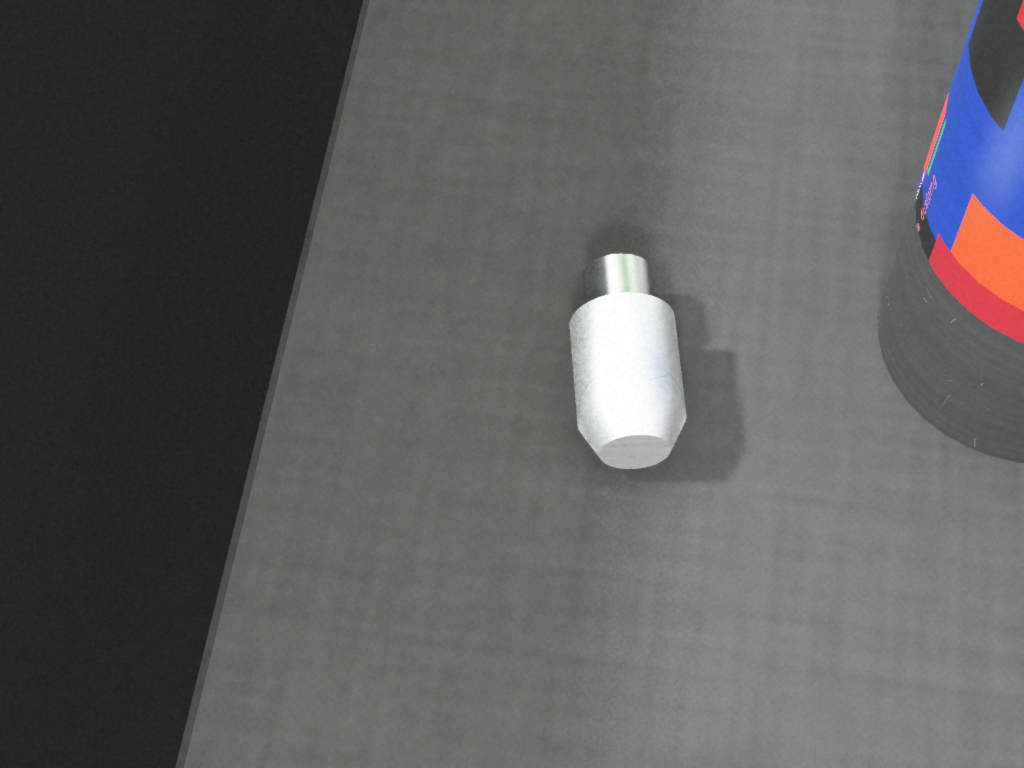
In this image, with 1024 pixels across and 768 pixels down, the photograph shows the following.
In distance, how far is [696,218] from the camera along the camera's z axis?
15.00 inches

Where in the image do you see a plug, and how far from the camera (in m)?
(626,364), 0.337 m

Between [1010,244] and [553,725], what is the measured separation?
118 millimetres

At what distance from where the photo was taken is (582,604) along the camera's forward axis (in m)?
0.334

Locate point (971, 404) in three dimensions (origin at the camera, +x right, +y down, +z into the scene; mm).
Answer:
(89, 4, 340)

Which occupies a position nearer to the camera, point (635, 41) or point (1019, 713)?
point (1019, 713)

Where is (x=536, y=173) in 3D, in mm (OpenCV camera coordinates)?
(5, -47, 387)

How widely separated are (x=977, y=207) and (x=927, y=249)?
0.080 feet

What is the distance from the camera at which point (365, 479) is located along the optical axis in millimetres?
348

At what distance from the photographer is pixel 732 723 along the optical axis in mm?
322

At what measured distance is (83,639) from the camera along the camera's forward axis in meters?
0.450

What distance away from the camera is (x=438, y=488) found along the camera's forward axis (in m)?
0.347

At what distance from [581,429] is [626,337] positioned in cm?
2.0

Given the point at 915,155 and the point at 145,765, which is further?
the point at 145,765

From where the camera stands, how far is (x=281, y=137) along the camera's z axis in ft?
2.012

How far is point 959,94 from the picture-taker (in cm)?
30.0

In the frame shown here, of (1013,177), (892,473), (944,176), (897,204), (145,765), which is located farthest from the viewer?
(145,765)

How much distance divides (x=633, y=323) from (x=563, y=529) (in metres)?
0.043
